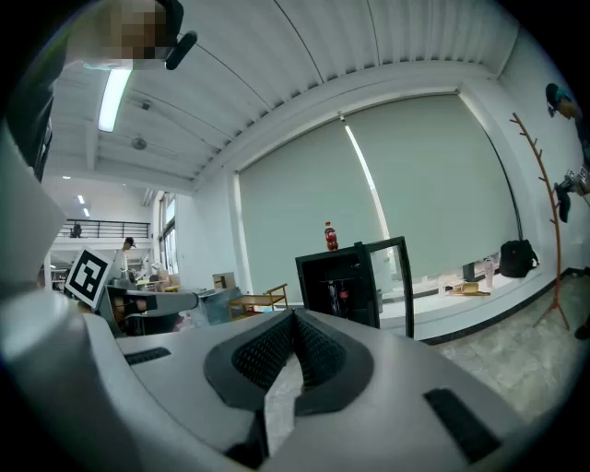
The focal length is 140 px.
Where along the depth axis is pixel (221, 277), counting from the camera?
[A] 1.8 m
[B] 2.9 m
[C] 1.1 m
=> A
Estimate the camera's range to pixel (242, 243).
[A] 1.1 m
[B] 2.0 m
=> B
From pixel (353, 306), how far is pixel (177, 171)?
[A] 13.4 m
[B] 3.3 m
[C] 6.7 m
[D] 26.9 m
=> B
